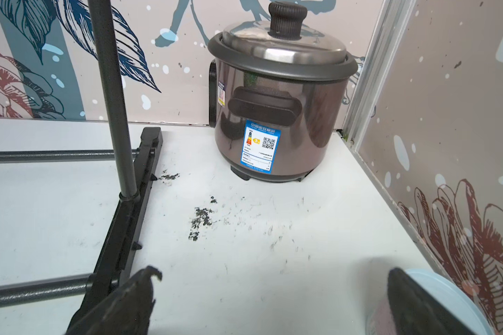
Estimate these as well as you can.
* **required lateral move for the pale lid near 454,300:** right
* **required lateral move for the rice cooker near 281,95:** right
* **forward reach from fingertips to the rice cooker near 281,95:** 20.3 centimeters
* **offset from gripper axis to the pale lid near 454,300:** right 15.4 centimeters, then down 10.9 centimeters
